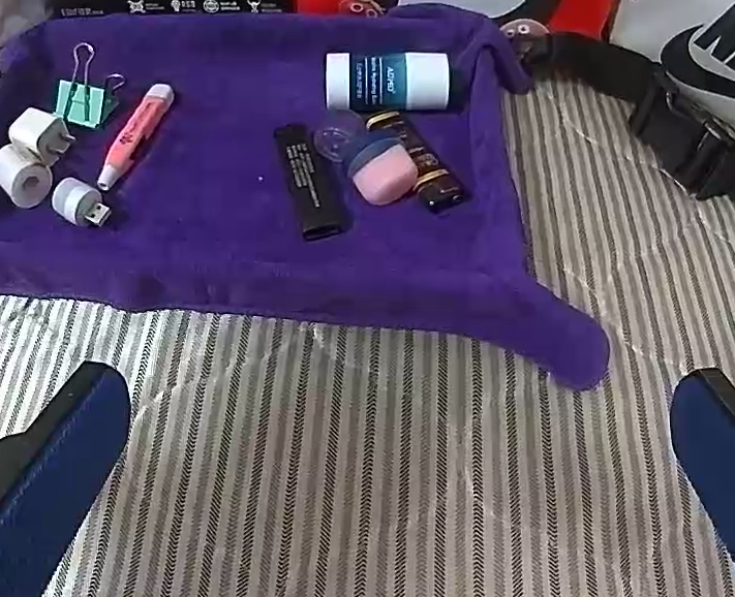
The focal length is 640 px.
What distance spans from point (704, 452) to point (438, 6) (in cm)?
36.2

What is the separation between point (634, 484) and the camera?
26.2 cm

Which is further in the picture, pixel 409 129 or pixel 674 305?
pixel 409 129

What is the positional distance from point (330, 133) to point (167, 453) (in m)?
0.207

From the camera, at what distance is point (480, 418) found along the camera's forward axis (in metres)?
0.284

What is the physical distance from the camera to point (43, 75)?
1.286 feet

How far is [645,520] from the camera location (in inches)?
9.97

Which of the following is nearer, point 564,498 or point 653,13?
point 564,498

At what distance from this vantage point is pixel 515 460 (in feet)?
0.896

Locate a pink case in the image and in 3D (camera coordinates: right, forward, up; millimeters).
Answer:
(384, 171), at (9, 333, 67)

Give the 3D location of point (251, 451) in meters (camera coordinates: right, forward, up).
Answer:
(-0.052, 0.277, -0.070)

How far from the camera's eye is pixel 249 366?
299mm

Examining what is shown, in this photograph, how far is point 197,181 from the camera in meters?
0.355

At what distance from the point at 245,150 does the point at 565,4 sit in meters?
0.242

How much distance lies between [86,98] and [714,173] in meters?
0.400

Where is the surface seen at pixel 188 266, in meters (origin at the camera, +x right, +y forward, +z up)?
(-0.082, 0.283, 0.013)

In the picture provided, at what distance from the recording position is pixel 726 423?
0.290ft

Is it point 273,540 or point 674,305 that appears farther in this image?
point 674,305

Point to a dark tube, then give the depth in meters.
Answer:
(435,171), 0.346 meters
